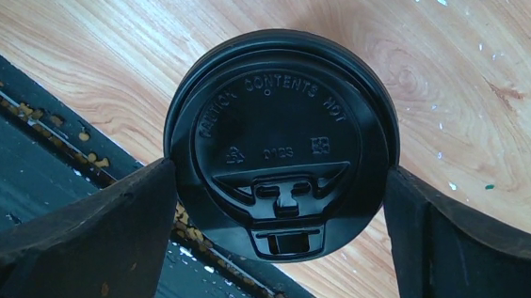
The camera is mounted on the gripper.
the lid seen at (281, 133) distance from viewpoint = 13.6 cm
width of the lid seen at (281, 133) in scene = 8.1 cm
